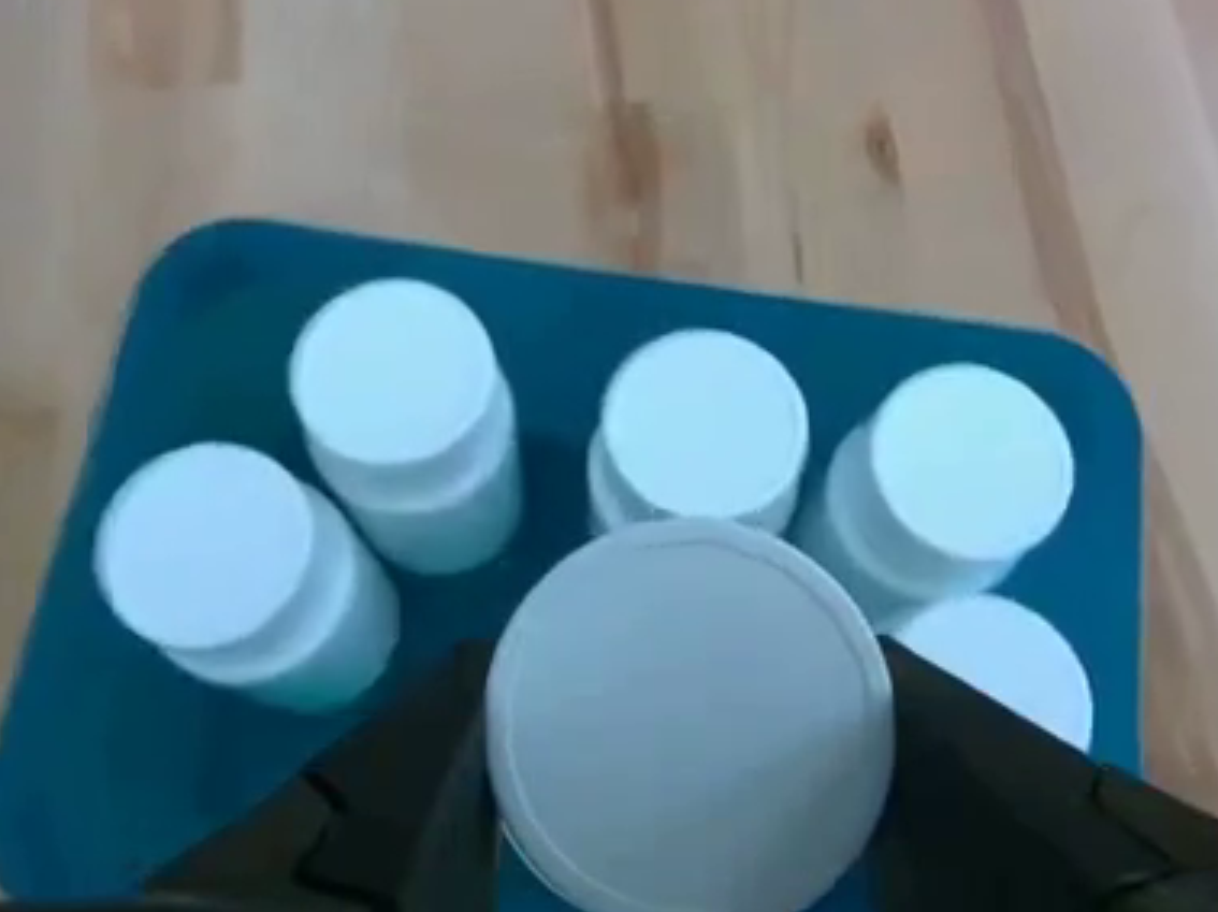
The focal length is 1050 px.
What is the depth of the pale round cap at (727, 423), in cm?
18.1
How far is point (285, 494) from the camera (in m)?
0.175
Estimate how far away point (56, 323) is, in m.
0.263
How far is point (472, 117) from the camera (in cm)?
28.3
